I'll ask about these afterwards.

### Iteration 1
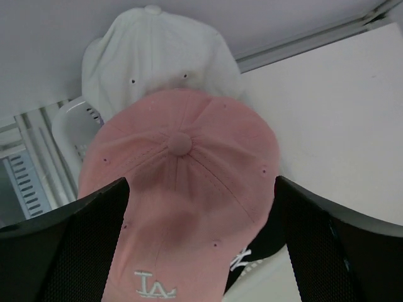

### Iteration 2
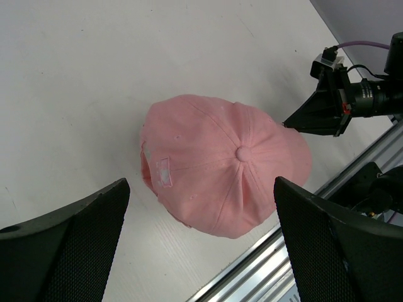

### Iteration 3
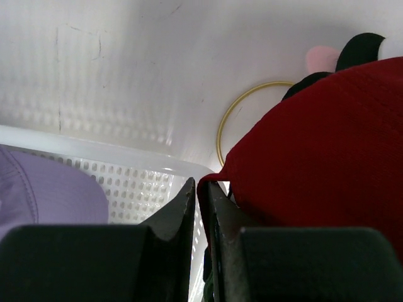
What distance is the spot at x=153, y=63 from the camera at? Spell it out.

Twenty-six centimetres

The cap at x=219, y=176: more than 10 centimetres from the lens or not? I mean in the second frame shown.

Yes

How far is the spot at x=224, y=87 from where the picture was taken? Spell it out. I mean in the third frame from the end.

Thirty centimetres

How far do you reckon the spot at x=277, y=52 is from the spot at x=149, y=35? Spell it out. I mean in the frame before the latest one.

Twenty-nine centimetres

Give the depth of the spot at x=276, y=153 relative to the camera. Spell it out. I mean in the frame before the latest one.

Twenty-five centimetres

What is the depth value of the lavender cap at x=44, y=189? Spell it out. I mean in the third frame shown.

Twenty-six centimetres

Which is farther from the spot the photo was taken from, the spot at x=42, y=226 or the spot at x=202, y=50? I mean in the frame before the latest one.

The spot at x=202, y=50

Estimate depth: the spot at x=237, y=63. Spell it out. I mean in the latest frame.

Twenty-seven centimetres

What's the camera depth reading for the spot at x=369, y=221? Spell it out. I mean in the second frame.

Eight centimetres

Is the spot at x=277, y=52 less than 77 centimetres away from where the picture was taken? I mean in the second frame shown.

Yes

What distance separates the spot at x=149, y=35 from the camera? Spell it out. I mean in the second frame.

Fifty centimetres

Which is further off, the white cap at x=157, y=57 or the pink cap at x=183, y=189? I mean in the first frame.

The white cap

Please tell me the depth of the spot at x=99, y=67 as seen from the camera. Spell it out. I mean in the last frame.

Twenty-six centimetres

